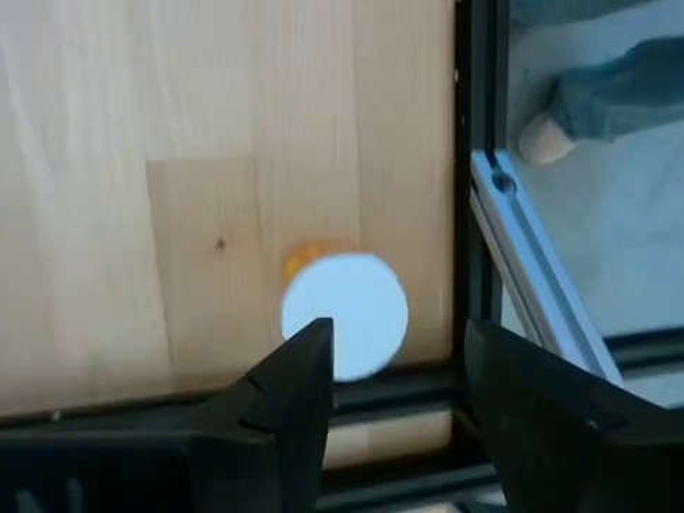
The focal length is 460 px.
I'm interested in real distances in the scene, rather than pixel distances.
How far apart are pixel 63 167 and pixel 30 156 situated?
0.50 inches

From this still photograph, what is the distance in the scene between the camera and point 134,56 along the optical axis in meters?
0.193

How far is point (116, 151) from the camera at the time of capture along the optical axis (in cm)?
19.8

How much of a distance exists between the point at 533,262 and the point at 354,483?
141 millimetres

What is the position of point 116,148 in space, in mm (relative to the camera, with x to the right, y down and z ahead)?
(-96, -46, 198)

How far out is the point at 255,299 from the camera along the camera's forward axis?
0.221m

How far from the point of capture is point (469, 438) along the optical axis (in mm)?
253

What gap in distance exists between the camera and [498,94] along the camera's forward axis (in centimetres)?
22.4

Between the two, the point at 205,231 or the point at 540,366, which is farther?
the point at 205,231

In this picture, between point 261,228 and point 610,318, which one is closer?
point 261,228

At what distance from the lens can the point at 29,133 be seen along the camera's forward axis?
19.0 centimetres

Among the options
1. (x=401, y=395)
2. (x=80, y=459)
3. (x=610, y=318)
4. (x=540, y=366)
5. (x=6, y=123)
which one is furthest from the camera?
(x=610, y=318)

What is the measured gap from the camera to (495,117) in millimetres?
225

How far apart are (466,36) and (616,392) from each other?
0.199 metres

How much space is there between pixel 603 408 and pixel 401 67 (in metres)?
0.189

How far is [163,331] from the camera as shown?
21.5 centimetres

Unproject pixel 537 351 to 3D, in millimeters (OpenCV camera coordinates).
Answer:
(36, 18, 84)

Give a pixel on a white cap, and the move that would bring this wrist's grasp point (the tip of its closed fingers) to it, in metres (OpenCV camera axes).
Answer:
(346, 314), offset (-0.011, 0.000, 0.051)
